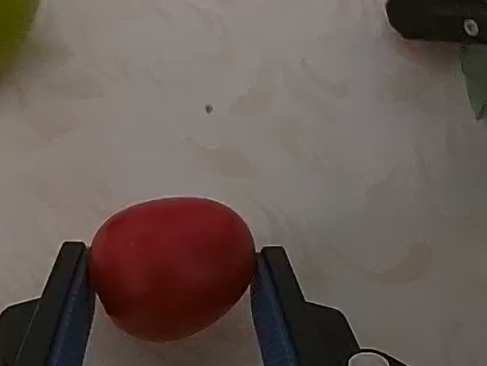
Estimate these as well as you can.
Let's figure out how wide the oval red fruit is. Tell me briefly. The width of the oval red fruit is 34 mm.
